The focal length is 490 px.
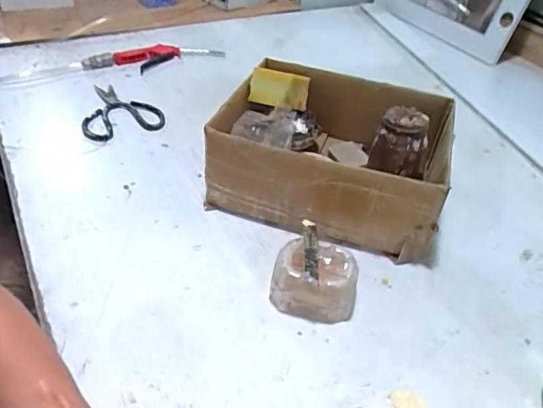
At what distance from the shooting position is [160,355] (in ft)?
1.741

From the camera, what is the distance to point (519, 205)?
2.571ft

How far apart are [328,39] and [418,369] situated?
907 millimetres

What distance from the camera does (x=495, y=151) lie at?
0.889 metres

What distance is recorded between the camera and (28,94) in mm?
937

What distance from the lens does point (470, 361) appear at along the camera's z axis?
0.559 metres

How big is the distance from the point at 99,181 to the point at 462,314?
0.547 metres

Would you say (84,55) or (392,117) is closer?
(392,117)

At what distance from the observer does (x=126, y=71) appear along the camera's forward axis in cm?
101.9

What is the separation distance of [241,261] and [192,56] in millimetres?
626

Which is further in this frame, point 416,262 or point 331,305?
point 416,262

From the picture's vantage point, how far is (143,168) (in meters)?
0.787

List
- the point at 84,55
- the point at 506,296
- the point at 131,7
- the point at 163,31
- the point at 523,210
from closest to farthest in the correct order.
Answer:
the point at 506,296 → the point at 523,210 → the point at 84,55 → the point at 163,31 → the point at 131,7

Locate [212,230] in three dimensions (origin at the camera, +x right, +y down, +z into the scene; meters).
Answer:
(-0.081, 0.037, 0.680)

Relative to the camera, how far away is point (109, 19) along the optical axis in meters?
1.233

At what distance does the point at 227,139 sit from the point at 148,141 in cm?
25.8

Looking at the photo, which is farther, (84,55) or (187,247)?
(84,55)

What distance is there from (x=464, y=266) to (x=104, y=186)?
0.533m

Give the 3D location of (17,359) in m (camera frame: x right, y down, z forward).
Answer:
(-0.177, 0.108, 0.344)

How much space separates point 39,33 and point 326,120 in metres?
0.753

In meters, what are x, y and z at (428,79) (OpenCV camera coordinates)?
(0.360, -0.286, 1.130)

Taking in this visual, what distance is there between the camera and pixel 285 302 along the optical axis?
58.1cm

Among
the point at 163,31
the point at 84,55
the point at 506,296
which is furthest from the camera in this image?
the point at 163,31
